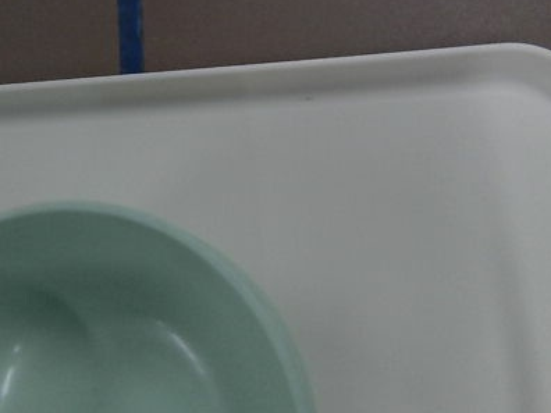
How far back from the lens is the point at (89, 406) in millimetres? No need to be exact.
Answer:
235
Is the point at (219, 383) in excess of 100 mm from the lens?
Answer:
yes
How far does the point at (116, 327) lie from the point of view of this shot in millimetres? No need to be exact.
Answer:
235
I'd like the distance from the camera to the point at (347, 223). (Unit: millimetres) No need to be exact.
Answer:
247
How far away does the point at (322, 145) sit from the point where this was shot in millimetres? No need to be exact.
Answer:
251
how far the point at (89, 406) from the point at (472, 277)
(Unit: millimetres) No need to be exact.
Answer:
147
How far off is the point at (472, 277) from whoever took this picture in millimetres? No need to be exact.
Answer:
241
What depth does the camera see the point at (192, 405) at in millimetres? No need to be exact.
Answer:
233
